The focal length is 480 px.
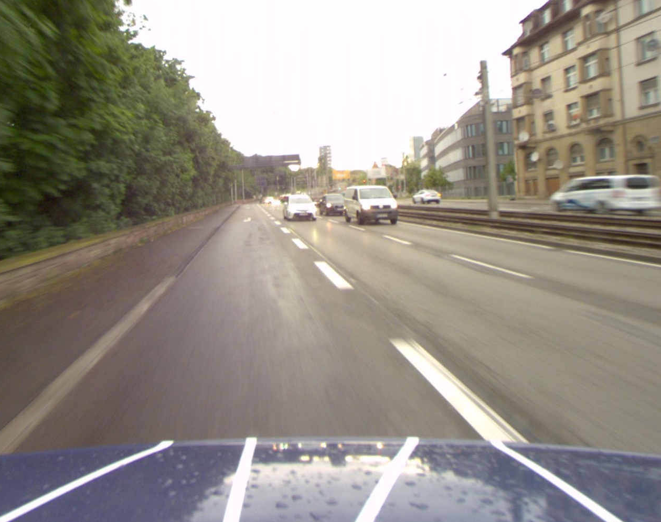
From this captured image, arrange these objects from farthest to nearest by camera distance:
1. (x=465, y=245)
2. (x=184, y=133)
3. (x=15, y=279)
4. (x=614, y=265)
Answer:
1. (x=184, y=133)
2. (x=465, y=245)
3. (x=614, y=265)
4. (x=15, y=279)

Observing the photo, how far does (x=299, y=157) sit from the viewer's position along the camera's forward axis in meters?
62.3

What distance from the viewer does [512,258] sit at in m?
12.4

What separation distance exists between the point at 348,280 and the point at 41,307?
539 cm

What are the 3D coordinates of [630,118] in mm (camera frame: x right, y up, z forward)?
(21547, 10769, 38512)

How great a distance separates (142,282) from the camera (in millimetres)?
8835

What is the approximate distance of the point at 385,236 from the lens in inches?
717

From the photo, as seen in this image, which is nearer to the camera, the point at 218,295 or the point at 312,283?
the point at 218,295

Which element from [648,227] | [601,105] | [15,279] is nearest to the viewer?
[15,279]

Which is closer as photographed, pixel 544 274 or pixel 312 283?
pixel 312 283

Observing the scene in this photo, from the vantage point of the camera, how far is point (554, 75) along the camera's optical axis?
151 ft

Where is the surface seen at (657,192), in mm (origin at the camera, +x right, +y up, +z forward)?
(13287, 3068, 22427)

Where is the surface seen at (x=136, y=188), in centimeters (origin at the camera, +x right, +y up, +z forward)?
(-695, 253, 1577)

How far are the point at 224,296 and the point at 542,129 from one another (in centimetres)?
4803

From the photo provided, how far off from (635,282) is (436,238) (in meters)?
8.17

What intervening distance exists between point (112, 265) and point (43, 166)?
2889mm

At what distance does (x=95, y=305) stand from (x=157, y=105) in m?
14.1

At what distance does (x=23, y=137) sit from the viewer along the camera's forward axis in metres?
8.30

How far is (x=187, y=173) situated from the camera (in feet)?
93.5

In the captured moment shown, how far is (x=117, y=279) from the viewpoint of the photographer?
8.89 metres

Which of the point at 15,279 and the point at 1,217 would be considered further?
the point at 1,217

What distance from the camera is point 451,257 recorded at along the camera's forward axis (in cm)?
1262

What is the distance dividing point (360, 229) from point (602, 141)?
2985 centimetres
